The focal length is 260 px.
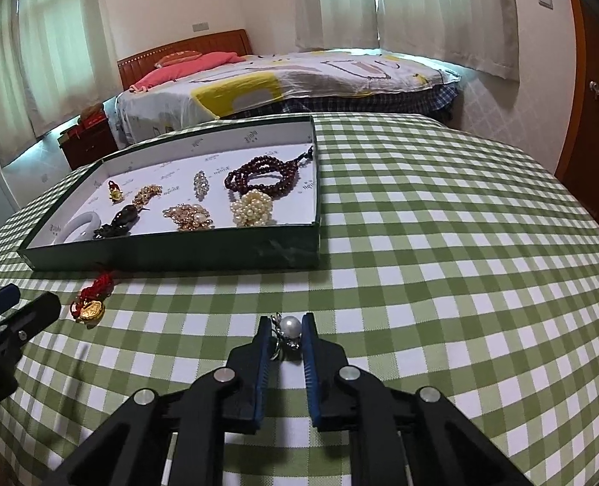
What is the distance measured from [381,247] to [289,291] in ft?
0.231

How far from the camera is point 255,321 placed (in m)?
0.137

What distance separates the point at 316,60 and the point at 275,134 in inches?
35.29

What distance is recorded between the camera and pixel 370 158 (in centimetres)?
27.3

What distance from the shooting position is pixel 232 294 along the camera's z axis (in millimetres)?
152

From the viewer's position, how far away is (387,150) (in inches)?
11.35

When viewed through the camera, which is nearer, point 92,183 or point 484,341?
point 484,341

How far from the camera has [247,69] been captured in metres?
0.701

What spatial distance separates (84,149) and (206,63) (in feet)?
3.948

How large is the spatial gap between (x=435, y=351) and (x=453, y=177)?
202mm

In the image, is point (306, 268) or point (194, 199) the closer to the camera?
point (306, 268)

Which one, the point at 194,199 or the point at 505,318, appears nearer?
the point at 505,318

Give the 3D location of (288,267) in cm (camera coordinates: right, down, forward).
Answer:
(-0.7, 1.5, 16.0)

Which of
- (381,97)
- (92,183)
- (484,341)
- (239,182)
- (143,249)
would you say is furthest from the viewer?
(381,97)

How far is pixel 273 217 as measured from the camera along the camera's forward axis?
0.201m

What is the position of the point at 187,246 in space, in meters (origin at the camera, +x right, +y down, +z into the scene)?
(-0.067, 0.001, 0.148)

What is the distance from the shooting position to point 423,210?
7.80 inches

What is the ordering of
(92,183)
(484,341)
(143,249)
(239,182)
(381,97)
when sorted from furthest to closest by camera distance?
(381,97), (92,183), (239,182), (143,249), (484,341)

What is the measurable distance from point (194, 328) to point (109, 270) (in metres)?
0.105

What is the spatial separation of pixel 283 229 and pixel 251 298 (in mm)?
45

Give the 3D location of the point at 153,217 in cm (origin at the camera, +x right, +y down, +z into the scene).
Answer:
(-13.8, -2.6, 22.1)

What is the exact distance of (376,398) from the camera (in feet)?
0.204

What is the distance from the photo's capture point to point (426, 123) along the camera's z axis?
430 mm
